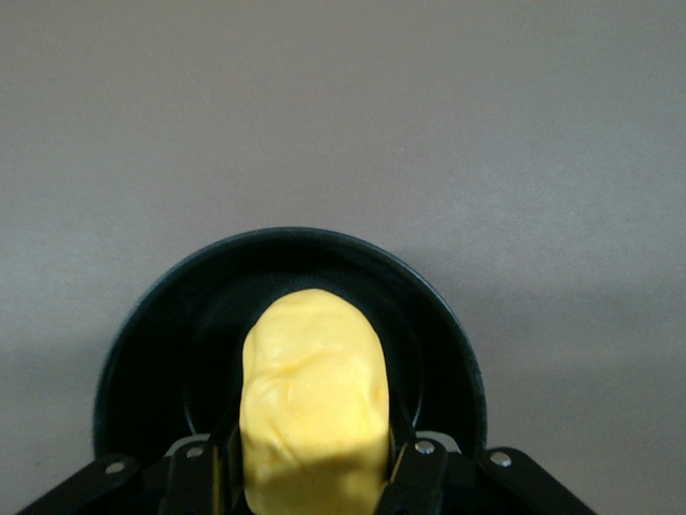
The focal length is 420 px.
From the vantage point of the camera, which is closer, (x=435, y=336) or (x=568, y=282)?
(x=435, y=336)

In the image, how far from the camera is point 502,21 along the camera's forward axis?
0.924 feet

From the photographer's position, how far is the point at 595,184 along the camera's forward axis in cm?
27.5

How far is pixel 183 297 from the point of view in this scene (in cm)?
21.4

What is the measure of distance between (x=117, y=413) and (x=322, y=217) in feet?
0.51

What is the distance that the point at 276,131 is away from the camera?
0.892 ft

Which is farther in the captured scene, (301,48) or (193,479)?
(301,48)

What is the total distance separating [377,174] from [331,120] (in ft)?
0.15

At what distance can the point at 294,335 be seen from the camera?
14.4cm

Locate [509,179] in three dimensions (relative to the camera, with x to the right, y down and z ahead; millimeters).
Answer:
(109, -53, 274)

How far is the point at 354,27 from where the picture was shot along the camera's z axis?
0.914ft

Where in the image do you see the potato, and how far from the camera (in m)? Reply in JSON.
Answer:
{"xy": [310, 409], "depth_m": 0.130}

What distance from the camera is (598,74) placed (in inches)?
11.04

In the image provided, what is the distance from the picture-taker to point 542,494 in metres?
0.09

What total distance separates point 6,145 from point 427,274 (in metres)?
0.28

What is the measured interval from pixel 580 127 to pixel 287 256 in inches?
8.46

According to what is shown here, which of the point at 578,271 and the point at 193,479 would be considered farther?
the point at 578,271

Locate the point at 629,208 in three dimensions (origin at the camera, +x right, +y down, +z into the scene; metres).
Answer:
(0.190, -0.034, 0.274)
